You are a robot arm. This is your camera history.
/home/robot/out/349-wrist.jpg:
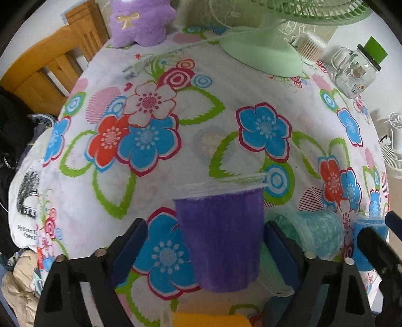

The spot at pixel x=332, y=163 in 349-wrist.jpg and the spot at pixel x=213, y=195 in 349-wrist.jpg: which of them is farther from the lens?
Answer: spot at pixel x=332, y=163 in 349-wrist.jpg
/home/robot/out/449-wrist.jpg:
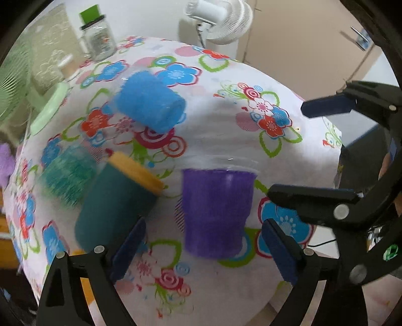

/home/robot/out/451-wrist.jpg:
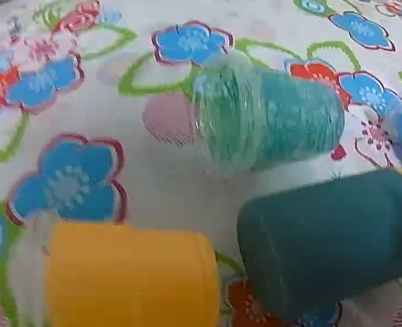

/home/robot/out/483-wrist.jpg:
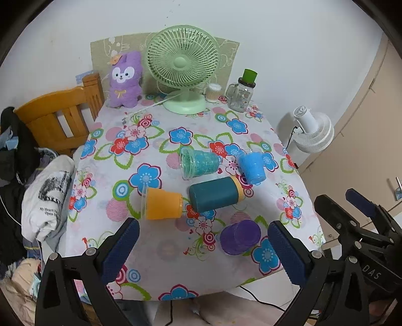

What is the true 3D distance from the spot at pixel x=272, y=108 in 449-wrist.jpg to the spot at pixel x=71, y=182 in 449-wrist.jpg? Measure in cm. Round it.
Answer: 30
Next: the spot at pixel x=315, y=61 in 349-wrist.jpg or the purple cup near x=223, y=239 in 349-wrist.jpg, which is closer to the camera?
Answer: purple cup near x=223, y=239 in 349-wrist.jpg
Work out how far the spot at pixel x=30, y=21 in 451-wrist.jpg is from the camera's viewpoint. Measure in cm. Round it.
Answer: 35
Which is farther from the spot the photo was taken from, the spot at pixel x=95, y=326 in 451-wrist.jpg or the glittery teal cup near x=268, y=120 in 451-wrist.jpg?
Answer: glittery teal cup near x=268, y=120 in 451-wrist.jpg
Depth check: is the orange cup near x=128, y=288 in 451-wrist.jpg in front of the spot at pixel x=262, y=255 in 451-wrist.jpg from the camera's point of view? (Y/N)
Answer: Y.
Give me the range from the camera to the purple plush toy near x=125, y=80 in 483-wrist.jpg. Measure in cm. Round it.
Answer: 43
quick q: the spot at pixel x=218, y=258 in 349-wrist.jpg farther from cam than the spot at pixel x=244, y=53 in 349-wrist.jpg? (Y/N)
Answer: N.
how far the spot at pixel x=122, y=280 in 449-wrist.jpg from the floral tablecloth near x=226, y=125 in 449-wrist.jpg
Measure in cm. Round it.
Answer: 24
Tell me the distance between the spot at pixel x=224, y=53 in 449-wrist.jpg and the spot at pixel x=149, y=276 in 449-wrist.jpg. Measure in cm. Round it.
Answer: 131
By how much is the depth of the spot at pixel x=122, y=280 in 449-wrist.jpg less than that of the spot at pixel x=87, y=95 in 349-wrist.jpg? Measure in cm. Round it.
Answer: 5
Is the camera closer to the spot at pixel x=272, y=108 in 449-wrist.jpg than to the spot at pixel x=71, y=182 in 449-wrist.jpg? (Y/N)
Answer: N.
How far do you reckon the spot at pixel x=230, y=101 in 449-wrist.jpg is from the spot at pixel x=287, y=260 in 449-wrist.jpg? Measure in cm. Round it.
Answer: 22
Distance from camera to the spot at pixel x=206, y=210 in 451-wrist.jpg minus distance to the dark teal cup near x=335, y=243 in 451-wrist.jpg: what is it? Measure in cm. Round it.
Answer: 6
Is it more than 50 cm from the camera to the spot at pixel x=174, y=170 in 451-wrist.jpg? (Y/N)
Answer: N.
